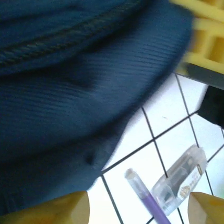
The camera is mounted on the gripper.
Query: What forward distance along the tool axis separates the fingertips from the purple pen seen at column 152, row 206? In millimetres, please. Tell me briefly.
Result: Approximately 139 mm.
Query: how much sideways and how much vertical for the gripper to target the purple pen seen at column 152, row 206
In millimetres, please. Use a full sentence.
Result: Move 22 mm to the right and 156 mm down to align with the purple pen seen at column 152, row 206.
